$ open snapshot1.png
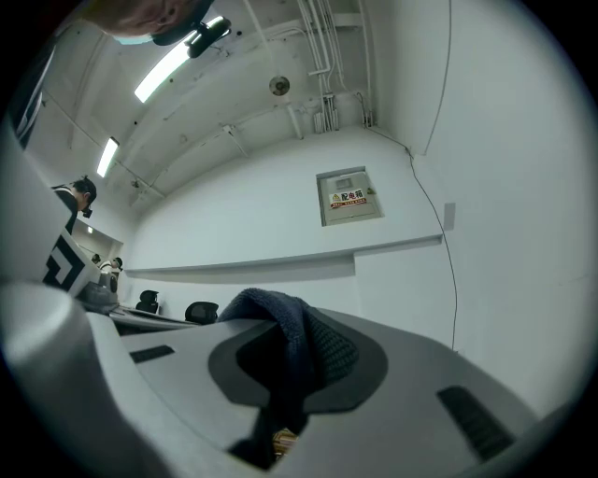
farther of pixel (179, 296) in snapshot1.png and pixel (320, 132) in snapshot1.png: pixel (320, 132) in snapshot1.png
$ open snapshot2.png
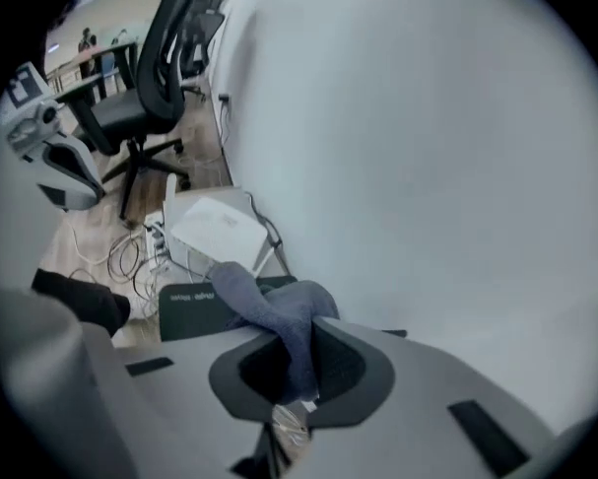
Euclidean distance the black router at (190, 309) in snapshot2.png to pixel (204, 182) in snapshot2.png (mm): 836
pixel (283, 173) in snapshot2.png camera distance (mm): 331
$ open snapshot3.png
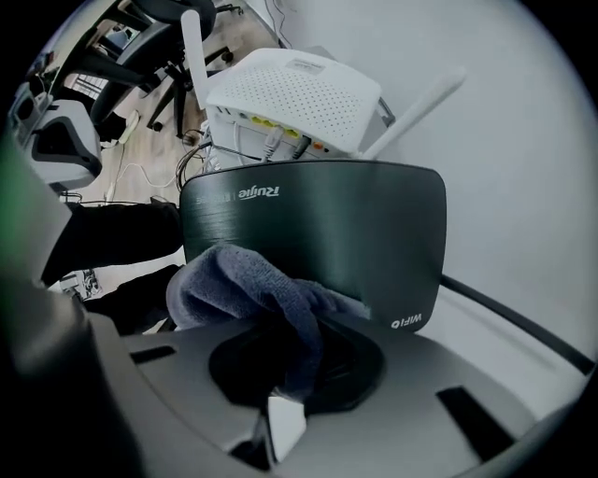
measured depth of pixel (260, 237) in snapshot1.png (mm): 1132
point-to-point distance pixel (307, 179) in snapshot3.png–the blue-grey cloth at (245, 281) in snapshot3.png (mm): 83
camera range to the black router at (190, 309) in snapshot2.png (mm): 192
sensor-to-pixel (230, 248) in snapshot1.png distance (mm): 1177
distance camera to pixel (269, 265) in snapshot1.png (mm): 1186
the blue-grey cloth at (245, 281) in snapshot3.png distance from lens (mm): 83
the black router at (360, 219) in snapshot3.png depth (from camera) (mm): 105
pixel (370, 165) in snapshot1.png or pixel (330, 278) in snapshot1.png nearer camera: pixel (330, 278) in snapshot1.png
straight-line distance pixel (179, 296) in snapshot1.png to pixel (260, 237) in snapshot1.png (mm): 1368
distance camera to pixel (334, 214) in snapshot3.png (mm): 104
